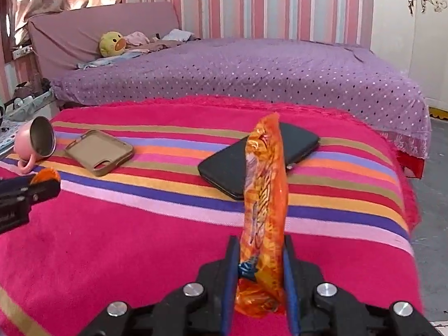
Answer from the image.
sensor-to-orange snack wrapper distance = 13 centimeters
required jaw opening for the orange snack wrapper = 2 centimeters
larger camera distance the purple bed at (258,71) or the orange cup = the purple bed
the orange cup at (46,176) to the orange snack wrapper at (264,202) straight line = 21 centimeters
